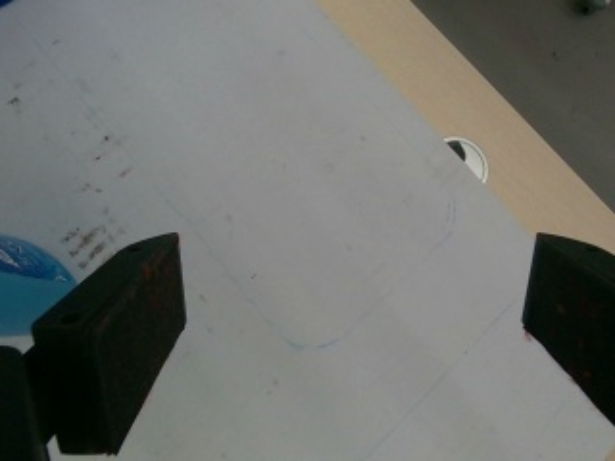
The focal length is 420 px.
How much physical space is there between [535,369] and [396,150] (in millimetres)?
206

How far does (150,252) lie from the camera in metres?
0.09

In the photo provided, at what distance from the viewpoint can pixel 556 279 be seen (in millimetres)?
83

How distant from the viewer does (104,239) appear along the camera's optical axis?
314 mm

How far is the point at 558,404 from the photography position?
31.8 centimetres

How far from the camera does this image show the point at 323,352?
31.1 cm

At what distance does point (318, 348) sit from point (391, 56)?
0.28 metres

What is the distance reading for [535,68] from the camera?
4.149ft

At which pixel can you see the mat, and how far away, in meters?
(312,221), 0.332 meters

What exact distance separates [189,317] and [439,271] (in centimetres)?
19.6

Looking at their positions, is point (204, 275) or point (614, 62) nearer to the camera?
point (204, 275)

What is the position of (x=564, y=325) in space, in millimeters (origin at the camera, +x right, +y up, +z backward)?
(51, -19, -82)

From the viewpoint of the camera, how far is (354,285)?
324 millimetres

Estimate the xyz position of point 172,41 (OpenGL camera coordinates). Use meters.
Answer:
(-0.115, 0.161, -0.356)

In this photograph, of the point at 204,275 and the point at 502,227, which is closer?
the point at 204,275

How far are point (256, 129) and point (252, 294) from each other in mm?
135

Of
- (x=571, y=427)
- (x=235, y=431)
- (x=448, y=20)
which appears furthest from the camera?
(x=448, y=20)

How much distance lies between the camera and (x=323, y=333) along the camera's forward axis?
31.4 cm
